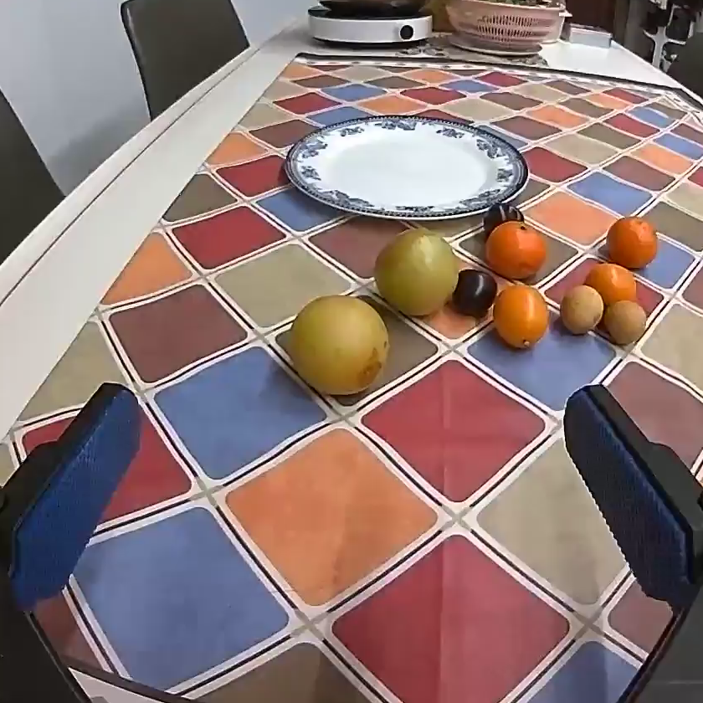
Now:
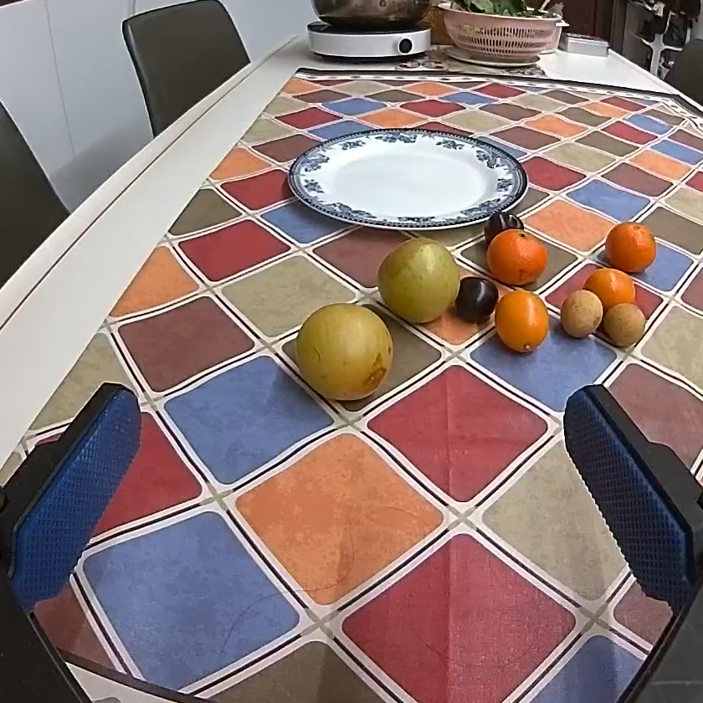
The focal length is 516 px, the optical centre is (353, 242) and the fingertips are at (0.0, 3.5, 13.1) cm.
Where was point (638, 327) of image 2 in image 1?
[638, 325]
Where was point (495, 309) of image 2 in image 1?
[494, 303]
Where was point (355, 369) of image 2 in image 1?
[350, 363]
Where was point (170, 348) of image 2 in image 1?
[161, 337]
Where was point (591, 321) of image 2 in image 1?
[591, 318]
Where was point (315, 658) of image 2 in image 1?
[304, 660]
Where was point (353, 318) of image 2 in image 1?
[348, 310]
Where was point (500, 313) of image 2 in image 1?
[499, 307]
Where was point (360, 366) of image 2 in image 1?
[355, 360]
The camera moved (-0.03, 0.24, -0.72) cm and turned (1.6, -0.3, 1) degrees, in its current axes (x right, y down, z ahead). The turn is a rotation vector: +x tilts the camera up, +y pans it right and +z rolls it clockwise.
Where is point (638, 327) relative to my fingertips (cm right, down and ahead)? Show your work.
In image 1: (638, 325)
Lens distortion: too large to triangulate
Depth ≈ 27.2 cm
Right of the camera ≈ 17.0 cm
Down from the camera ≈ 5.1 cm
Offset = (right, down, depth) − fingertips = (17.0, 5.1, 27.2) − (0.0, 3.5, 13.1) = (17.0, 1.6, 14.1) cm
If I closed now, would that point be between the fingertips? no
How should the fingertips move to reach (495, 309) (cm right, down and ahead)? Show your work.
In image 1: (494, 303)
Lens distortion: small
With the camera's turn undone = (494, 303) rotated by (-1.6, 0.3, -1) degrees = (499, 315)
Shift in y = 315 − 309 = 6 px, too small to triangulate
Depth ≈ 28.8 cm
Right of the camera ≈ 8.2 cm
Down from the camera ≈ 3.8 cm
Offset = (right, down, depth) − fingertips = (8.2, 3.8, 28.8) − (0.0, 3.5, 13.1) = (8.2, 0.3, 15.7) cm
If I closed now, would that point be between the fingertips? no
